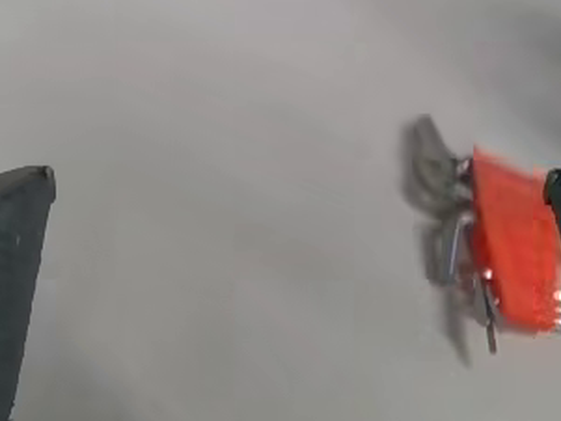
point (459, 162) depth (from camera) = 22.0 centimetres
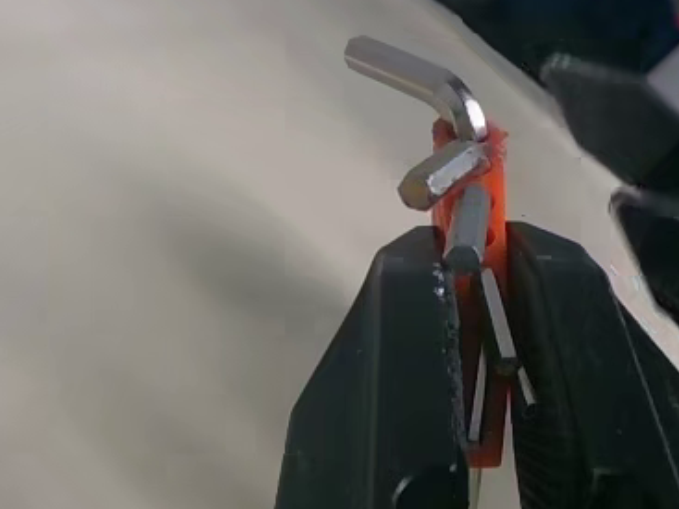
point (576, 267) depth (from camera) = 7.7 centimetres
